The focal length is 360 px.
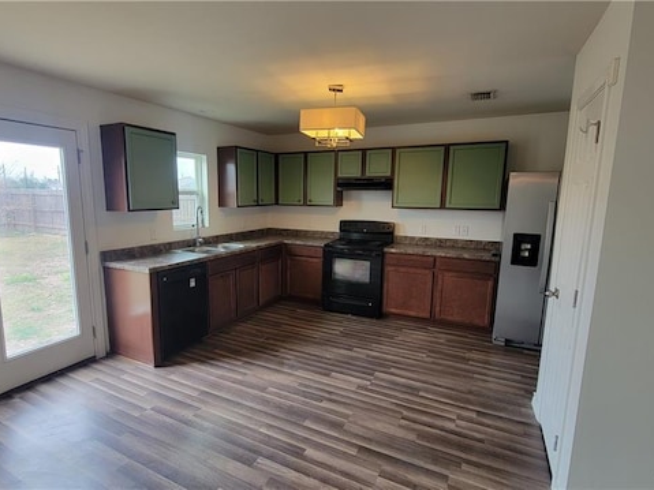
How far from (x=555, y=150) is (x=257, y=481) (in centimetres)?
437

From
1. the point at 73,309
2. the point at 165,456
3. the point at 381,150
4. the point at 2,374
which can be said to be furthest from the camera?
the point at 381,150

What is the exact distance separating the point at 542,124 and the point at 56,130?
4807 mm

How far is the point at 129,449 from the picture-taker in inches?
80.3

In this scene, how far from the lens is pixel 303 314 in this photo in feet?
14.9

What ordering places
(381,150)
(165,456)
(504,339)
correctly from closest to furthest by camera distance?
1. (165,456)
2. (504,339)
3. (381,150)

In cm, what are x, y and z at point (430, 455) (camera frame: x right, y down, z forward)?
(60, 124, 215)

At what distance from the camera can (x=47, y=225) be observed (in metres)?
2.65

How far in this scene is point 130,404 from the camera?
2.47m

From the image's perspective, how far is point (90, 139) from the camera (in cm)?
294

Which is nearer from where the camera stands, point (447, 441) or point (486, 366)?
point (447, 441)

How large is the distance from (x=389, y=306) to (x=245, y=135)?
307 centimetres

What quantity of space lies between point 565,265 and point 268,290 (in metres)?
3.39

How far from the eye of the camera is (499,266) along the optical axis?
3.98 m

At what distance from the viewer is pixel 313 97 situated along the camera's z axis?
331 cm

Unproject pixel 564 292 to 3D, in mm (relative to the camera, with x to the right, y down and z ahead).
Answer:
(1345, 274, 2158)

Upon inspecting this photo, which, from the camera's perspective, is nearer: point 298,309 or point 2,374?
point 2,374

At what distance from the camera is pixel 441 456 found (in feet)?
7.03

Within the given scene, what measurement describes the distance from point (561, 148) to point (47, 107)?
5.01m

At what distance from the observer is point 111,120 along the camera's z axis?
10.1ft

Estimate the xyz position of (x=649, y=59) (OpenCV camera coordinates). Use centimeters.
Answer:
(121, -70, 145)

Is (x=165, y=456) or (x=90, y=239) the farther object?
(x=90, y=239)

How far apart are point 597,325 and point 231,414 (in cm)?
216
